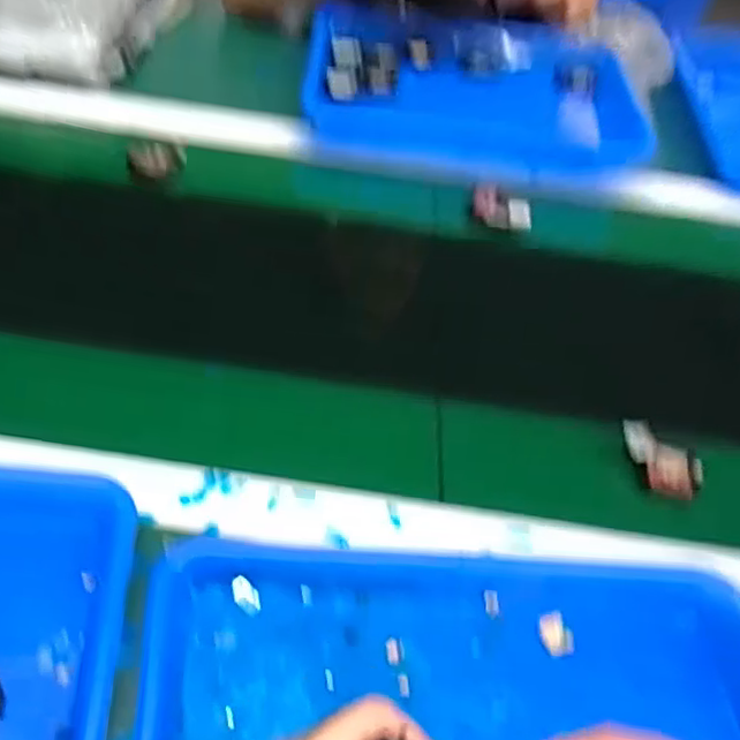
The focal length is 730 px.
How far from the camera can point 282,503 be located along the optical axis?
1.431 ft

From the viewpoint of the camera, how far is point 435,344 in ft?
3.818

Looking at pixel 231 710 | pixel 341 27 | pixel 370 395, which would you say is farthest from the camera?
pixel 370 395

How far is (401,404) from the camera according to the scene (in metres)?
1.095

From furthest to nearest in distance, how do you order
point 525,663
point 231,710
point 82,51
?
point 82,51 > point 525,663 > point 231,710

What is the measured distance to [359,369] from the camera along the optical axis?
3.846 feet

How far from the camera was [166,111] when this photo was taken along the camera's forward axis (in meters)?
0.734

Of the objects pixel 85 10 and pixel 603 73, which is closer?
pixel 85 10

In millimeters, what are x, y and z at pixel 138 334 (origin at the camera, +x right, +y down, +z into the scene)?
(-342, -52, 1058)

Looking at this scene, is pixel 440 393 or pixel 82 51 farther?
pixel 440 393

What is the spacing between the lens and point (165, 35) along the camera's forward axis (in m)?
0.859

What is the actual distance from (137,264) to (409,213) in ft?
1.586

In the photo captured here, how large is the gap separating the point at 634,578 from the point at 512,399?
29.55 inches

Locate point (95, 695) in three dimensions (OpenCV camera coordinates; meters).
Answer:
(-0.127, 0.152, 0.306)

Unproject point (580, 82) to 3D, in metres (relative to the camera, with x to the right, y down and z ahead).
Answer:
(0.209, -0.289, 0.860)

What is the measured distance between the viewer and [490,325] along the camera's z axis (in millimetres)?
1150

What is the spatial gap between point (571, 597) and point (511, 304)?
75.0 cm

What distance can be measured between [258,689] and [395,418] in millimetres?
762

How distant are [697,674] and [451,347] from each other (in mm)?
787

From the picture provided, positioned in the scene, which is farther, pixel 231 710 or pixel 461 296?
pixel 461 296

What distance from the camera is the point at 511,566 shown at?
432mm

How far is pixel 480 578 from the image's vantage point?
1.382 feet

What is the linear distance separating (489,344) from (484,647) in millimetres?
794
